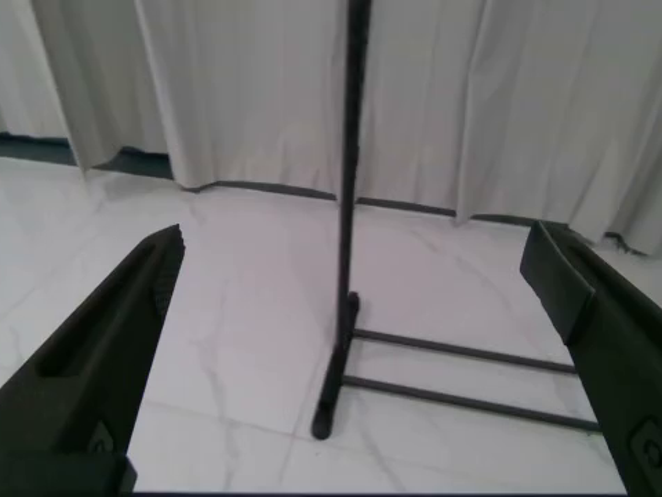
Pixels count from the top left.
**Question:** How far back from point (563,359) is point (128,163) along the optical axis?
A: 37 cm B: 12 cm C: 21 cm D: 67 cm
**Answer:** D

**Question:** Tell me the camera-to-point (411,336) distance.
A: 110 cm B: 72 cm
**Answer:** A

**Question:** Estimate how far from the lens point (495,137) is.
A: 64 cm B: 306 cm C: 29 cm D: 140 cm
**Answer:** D

